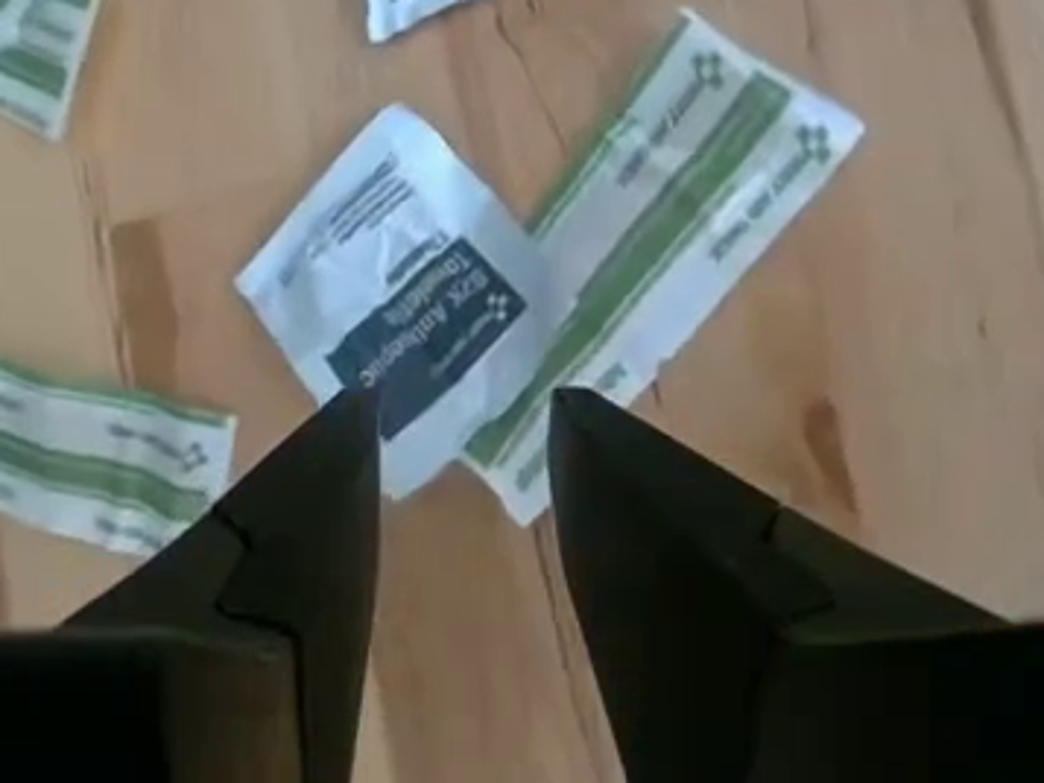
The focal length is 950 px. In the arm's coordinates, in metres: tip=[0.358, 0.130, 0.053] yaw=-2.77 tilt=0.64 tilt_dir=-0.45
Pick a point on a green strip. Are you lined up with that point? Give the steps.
Green strip: at (662, 246)
Going straight down, the gripper lands at: (601, 398)
Error right in the picture ≈ 0.012 m
Error up in the picture ≈ 0.024 m
Picture right, in the arm's axes = (cos(yaw), sin(yaw)) = (cos(-2.77), sin(-2.77)) = (-0.932, -0.363)
Picture up, in the arm's axes = (-sin(yaw), cos(yaw)) = (0.363, -0.932)
Move = error right * picture right + error up * picture up = 0.012 * (-0.932, -0.363) + 0.024 * (0.363, -0.932) = (-0.002, -0.027) m
Target = tip + move = (0.358, 0.130) + (-0.002, -0.027) = (0.356, 0.103) m
Length of the move = sqrt((-0.002)^2 + (-0.027)^2) = 0.027 m
Lined up (within 0.02 m)? 0.027 >= 0.02, so no
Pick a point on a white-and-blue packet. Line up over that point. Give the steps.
White-and-blue packet: at (399, 305)
Going straight down, the gripper lands at: (601, 398)
Error right in the picture ≈ -0.035 m
Error up in the picture ≈ 0.016 m
Picture right, in the arm's axes = (cos(yaw), sin(yaw)) = (cos(-2.77), sin(-2.77)) = (-0.932, -0.363)
Picture up, in the arm's axes = (-sin(yaw), cos(yaw)) = (0.363, -0.932)
Move = error right * picture right + error up * picture up = -0.035 * (-0.932, -0.363) + 0.016 * (0.363, -0.932) = (0.038, -0.002) m
Target = tip + move = (0.358, 0.130) + (0.038, -0.002) = (0.396, 0.128) m
Length of the move = sqrt(0.038^2 + (-0.002)^2) = 0.038 m
Lined up to begin with (within 0.02 m)? 0.038 >= 0.02, so no
